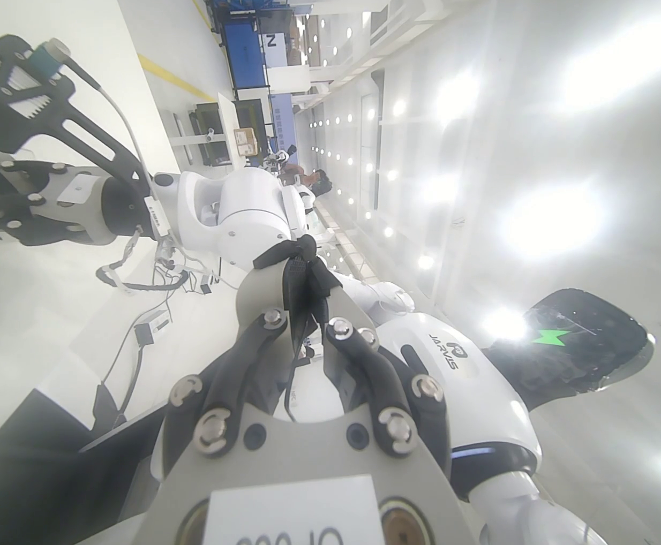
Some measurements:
If I'm looking through this camera, how far away is the blue partition at (247, 44)? (in inches)
It may not be in the frame, in which case answer 'can't see it'.
185.2
Depth to the point at (480, 96), please. (in inches)
158.8
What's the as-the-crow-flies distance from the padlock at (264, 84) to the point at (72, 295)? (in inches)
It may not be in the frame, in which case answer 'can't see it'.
can't see it
Where in the image can you see a white paper label? It may not be in the frame, in which case answer 'can't see it'.
(290, 507)
